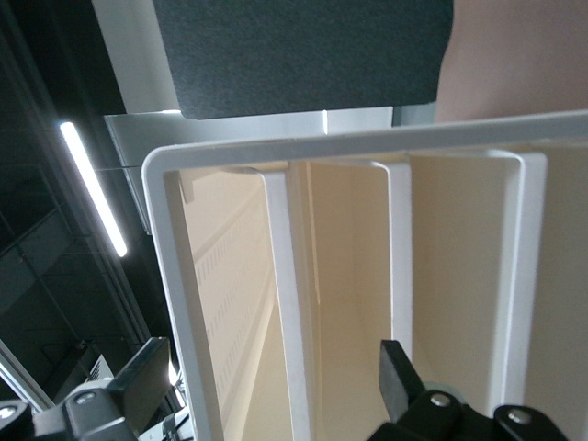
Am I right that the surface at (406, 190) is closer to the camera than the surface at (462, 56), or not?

yes

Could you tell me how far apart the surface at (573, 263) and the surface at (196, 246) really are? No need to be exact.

23 centimeters

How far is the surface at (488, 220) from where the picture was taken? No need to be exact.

22 centimeters

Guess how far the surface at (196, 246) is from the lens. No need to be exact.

23 centimeters

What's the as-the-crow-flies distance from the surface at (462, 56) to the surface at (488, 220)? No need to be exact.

36 centimeters

